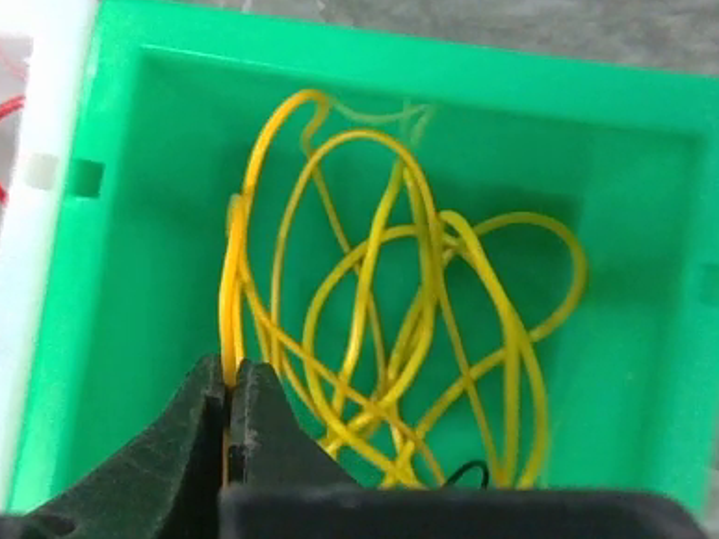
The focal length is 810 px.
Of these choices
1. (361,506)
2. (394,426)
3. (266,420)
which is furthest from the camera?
(394,426)

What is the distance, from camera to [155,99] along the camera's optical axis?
0.150 m

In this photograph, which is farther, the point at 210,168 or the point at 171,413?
the point at 210,168

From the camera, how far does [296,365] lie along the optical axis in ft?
0.683

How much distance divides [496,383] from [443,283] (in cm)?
2.9

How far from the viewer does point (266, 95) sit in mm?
155

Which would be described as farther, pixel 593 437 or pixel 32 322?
pixel 593 437

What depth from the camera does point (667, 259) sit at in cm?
15.2

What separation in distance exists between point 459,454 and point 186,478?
0.132 meters

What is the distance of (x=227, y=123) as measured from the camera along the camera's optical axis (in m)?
0.172

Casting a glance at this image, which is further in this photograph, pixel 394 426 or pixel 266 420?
pixel 394 426

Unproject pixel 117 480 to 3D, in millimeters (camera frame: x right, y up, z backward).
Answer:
(-28, -24, -89)

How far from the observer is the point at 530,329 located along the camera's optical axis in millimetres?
210

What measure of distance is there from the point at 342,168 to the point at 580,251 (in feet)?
0.206

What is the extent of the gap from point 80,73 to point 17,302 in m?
0.044

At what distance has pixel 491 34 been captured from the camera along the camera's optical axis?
0.727ft

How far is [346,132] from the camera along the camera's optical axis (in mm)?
173

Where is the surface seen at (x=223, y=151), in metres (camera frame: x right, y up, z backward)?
(-0.032, 0.027, -0.183)

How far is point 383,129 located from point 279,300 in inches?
2.41

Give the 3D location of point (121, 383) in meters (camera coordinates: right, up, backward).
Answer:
(-0.048, -0.023, -0.158)

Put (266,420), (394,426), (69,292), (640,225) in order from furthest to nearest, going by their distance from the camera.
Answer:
(394,426) → (640,225) → (69,292) → (266,420)

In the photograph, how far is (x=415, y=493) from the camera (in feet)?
0.119

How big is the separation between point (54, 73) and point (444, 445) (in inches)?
5.16
